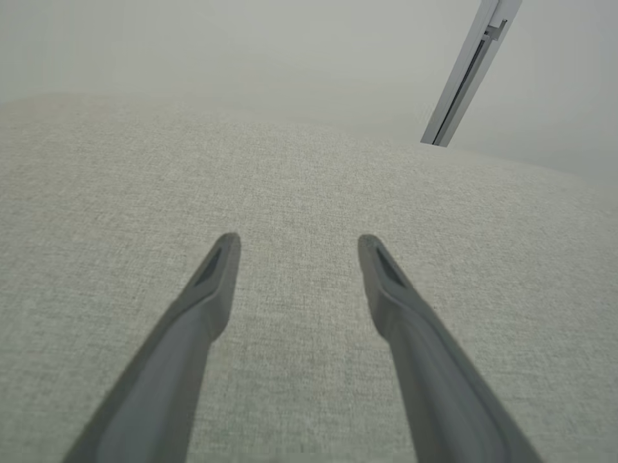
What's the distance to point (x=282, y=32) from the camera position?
56.6 centimeters
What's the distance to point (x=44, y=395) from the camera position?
12.2 centimeters
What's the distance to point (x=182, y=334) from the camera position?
7.1 centimeters
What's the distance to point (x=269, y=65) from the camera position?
60.5 centimeters
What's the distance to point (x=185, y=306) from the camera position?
7.6 centimeters
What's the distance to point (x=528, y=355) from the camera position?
17.1 centimeters
